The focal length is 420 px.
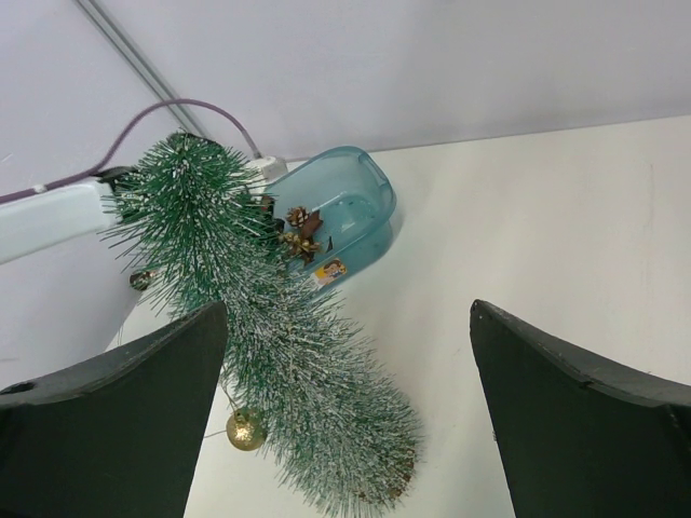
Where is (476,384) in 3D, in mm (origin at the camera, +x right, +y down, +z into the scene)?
(142, 138, 473)

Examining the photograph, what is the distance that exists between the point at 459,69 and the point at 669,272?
0.41 metres

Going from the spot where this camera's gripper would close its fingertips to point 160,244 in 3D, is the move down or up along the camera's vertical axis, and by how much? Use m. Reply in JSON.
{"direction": "up", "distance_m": 0.025}

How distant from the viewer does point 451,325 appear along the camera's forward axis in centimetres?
53.1

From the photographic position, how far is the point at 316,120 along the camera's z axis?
0.85m

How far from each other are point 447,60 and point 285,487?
640 millimetres

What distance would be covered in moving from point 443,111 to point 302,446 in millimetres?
602

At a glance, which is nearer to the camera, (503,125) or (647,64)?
(647,64)

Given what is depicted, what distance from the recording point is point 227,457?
0.56 m

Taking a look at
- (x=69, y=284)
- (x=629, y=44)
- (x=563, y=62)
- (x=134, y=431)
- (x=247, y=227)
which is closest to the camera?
(x=134, y=431)

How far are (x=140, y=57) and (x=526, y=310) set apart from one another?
889 millimetres

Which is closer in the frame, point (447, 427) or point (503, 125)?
point (447, 427)

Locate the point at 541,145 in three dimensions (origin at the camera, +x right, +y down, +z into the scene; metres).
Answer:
(0.295, -0.180, 0.647)

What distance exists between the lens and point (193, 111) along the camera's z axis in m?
0.96

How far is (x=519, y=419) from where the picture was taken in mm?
105

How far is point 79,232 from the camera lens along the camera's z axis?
0.46 metres

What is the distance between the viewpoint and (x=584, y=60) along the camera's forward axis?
57.7 centimetres

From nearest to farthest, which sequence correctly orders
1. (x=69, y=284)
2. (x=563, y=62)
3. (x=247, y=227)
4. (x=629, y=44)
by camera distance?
(x=247, y=227) < (x=629, y=44) < (x=563, y=62) < (x=69, y=284)

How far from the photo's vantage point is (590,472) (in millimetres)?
75

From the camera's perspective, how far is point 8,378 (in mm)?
715

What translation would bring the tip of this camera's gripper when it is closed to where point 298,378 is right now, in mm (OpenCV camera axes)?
(-34, 62, 135)

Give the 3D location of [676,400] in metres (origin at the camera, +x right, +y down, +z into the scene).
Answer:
(0.048, 0.021, 0.062)

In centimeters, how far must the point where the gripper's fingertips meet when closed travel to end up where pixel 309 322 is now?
12.9

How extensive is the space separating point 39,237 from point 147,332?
404mm

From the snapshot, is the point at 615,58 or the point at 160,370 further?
the point at 615,58

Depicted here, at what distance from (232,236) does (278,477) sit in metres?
0.41

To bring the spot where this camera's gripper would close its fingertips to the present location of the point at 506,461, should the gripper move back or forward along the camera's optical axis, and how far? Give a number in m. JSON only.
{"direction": "back", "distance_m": 0.034}
